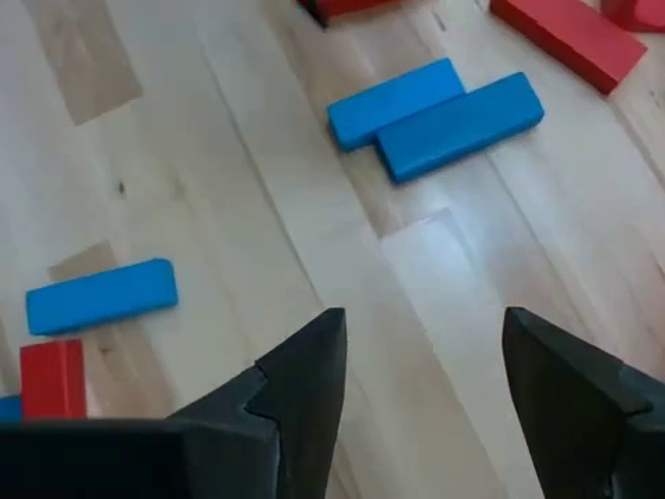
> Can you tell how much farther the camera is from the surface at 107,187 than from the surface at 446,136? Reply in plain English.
Measured from the camera, the surface at 107,187 sits behind the surface at 446,136 by 3.8 centimetres.
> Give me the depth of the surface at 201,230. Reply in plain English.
By my estimate, the surface at 201,230 is 26.6 centimetres from the camera.
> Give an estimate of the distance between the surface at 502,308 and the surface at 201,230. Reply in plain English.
The actual distance between the surface at 502,308 and the surface at 201,230 is close to 17.3 centimetres.
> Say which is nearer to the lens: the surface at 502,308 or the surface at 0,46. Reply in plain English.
Comparing the surface at 502,308 and the surface at 0,46, the smaller distance from the camera belongs to the surface at 502,308.
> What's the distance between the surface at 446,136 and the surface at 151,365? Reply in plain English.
distance from the surface at 446,136 to the surface at 151,365 is roughly 20.3 centimetres
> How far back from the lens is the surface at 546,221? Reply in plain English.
The surface at 546,221 is at a depth of 23.9 centimetres.
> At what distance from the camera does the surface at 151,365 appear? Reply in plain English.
The camera is separated from the surface at 151,365 by 25.6 centimetres.
